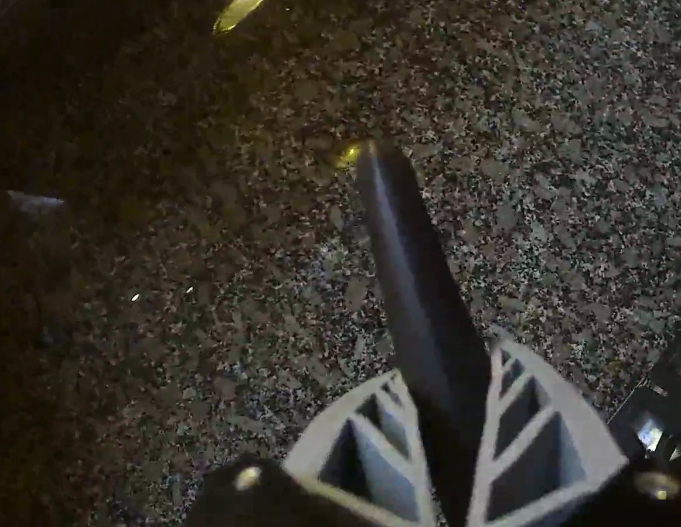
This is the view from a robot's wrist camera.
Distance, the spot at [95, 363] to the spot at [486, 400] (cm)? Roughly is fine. 46
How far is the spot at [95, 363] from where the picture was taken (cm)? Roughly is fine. 50
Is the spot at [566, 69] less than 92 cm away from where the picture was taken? Yes.
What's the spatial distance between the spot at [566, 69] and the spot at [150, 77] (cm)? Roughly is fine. 36
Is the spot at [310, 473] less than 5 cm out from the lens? No.
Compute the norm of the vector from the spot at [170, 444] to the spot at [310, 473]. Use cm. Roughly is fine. 44
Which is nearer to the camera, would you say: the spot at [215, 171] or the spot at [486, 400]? spot at [486, 400]
